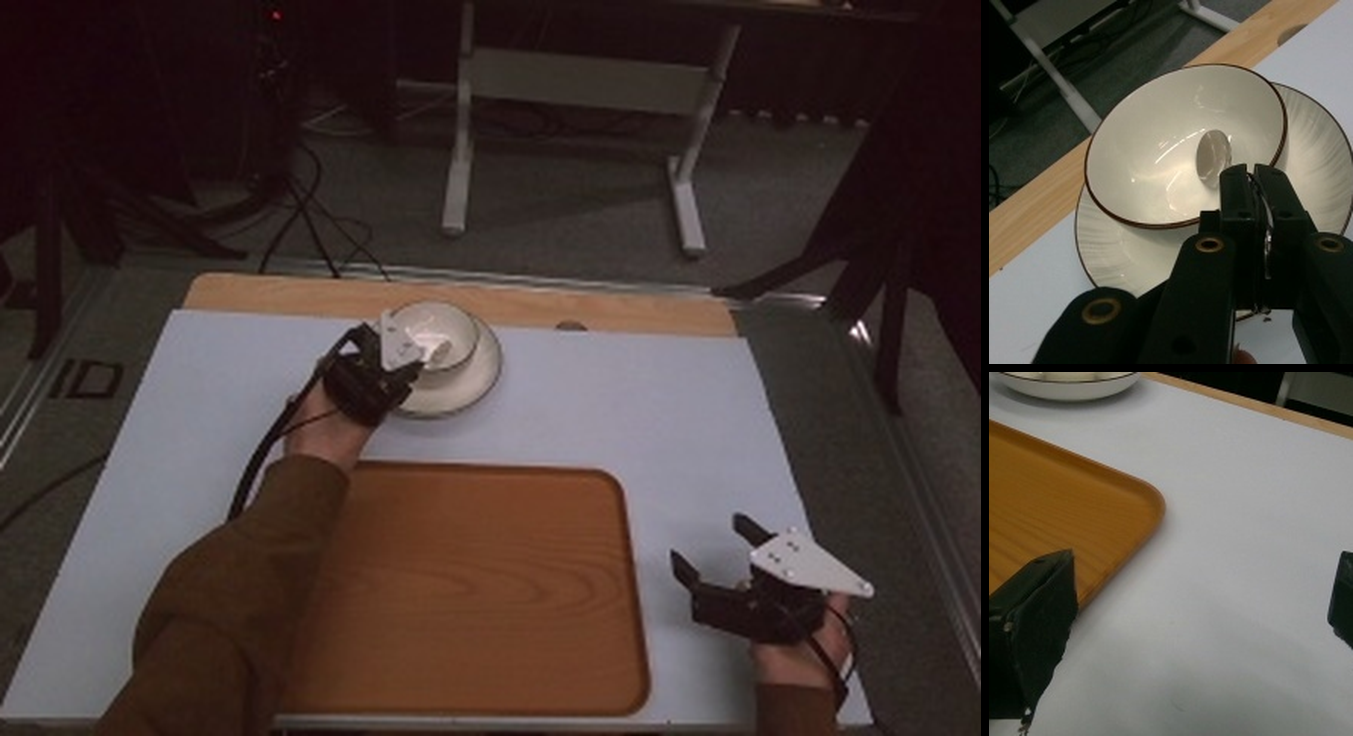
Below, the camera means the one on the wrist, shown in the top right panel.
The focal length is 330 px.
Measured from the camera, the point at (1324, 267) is 6.3 cm away.
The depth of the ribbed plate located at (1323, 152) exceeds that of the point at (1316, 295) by 13.1 cm.
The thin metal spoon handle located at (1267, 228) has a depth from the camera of 8.1 cm.
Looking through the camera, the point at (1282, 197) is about 8.8 cm away.
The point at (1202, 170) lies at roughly 20.9 cm from the camera.
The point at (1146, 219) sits 20.2 cm from the camera.
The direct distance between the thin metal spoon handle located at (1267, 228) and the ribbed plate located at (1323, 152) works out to 13.8 cm.
